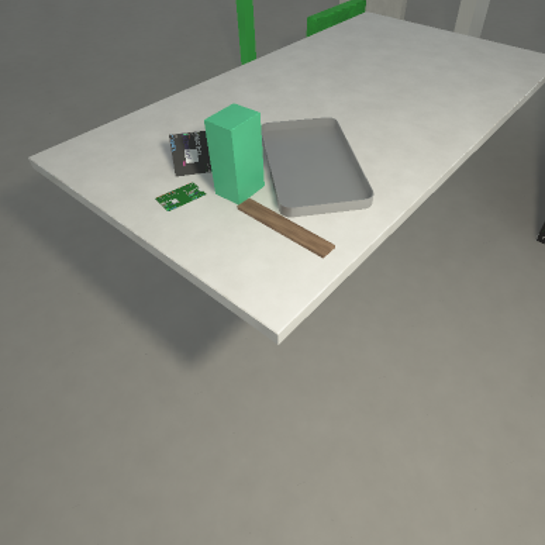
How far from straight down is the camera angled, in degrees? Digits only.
43

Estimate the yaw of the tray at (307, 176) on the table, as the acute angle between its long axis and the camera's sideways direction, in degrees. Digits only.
82

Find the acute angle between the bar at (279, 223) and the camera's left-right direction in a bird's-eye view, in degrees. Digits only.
42

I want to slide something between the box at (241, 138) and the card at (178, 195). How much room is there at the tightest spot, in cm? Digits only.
1.8

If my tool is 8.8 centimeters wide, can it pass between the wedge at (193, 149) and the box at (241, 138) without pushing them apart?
no

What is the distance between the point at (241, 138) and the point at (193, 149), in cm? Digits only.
20.2

